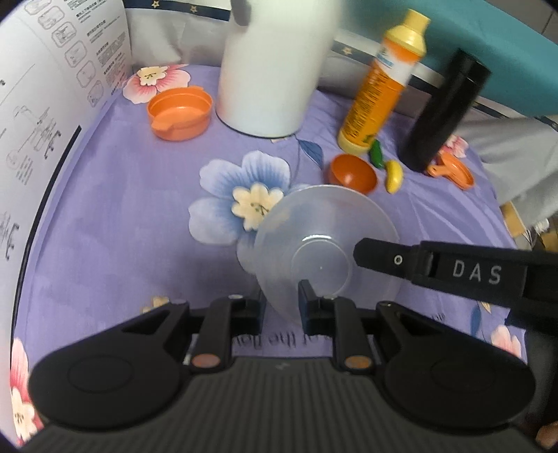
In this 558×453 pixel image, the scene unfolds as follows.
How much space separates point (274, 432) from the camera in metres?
0.038

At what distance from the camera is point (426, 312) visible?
10.36 inches

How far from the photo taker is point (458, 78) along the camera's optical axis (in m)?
0.266

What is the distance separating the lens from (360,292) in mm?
155

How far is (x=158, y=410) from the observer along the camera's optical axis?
39 millimetres

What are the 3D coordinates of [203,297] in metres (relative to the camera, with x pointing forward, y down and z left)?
(0.223, 0.068, 0.071)

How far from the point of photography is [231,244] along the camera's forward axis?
0.259 meters

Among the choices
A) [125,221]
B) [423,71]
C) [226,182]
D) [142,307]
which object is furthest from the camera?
[423,71]

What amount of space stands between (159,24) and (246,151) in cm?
32.7

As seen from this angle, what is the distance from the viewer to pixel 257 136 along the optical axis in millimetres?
358

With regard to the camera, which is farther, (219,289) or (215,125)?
(215,125)

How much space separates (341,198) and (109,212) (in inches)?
9.46

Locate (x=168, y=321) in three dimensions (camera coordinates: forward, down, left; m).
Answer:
(0.079, 0.034, 0.039)

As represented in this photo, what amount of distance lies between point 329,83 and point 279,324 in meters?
0.407

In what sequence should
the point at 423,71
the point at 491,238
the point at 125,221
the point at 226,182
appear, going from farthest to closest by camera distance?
the point at 491,238 → the point at 423,71 → the point at 226,182 → the point at 125,221

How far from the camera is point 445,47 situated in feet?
0.892

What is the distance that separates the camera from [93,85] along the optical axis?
0.277 meters

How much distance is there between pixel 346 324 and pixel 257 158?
283 mm

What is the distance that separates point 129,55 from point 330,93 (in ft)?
1.333

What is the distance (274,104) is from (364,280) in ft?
0.852

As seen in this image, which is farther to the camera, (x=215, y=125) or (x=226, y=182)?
(x=215, y=125)

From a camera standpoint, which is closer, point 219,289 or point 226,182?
point 219,289

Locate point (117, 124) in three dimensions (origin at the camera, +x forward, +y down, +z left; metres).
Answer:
(0.300, -0.143, 0.236)
